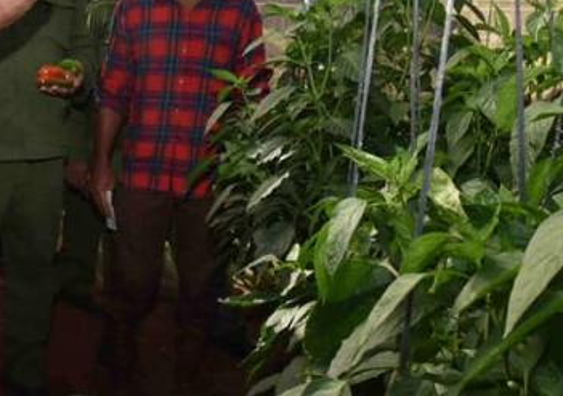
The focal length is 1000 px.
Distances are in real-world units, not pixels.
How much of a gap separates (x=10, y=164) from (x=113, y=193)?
1.95 ft

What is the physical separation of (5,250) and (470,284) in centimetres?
286

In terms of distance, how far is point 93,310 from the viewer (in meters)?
4.66

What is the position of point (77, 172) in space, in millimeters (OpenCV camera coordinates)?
(-836, -104, 4055)

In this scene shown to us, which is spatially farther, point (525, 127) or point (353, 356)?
point (525, 127)

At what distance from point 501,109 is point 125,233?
8.44ft

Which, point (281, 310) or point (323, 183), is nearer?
point (281, 310)

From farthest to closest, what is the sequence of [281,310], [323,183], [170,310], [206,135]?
[170,310]
[206,135]
[323,183]
[281,310]

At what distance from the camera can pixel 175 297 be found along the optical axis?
550cm

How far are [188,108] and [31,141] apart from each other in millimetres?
643

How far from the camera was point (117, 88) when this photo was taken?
3.93m

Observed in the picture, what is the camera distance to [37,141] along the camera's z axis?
11.7 ft

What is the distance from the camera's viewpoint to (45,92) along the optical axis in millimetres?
3424

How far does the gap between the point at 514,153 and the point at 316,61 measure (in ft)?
4.18

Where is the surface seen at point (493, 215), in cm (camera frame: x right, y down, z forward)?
(26, 2, 129)

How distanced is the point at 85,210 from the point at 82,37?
0.97 metres

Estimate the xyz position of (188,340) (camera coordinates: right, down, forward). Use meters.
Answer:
(-0.43, 0.65, 4.63)

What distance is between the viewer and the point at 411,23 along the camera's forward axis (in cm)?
253

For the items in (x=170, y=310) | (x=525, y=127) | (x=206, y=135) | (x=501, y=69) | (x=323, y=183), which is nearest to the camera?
(x=525, y=127)

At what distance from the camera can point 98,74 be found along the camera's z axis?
410cm

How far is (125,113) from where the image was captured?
13.2 feet

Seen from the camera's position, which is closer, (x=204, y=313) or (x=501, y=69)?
(x=501, y=69)

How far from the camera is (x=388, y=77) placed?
2.79 m
